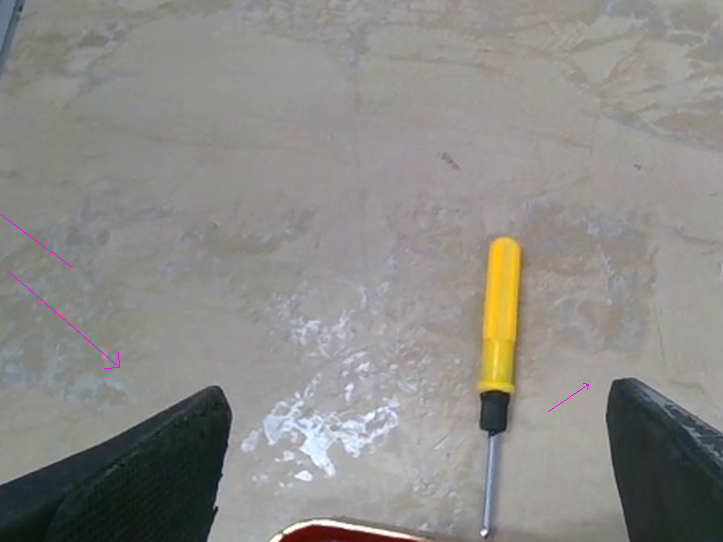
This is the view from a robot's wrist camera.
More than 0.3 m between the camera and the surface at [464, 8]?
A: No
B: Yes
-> B
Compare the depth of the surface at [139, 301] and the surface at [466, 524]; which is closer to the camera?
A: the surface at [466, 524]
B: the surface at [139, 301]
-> A
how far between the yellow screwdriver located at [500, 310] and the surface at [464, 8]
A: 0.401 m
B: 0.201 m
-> B
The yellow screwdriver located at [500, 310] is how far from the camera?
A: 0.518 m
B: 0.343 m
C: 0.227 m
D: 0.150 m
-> B
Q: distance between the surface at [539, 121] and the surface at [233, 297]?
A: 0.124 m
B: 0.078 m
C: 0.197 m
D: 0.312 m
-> C
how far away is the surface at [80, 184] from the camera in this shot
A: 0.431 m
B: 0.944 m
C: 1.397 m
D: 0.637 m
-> A
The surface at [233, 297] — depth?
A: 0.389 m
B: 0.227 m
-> A
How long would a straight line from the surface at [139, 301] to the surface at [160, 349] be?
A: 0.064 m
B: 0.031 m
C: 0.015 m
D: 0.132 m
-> B
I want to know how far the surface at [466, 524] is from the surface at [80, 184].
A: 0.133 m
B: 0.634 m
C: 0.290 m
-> C
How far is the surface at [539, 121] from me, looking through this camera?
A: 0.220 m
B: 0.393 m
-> B
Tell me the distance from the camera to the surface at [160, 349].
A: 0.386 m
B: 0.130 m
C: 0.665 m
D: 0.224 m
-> A
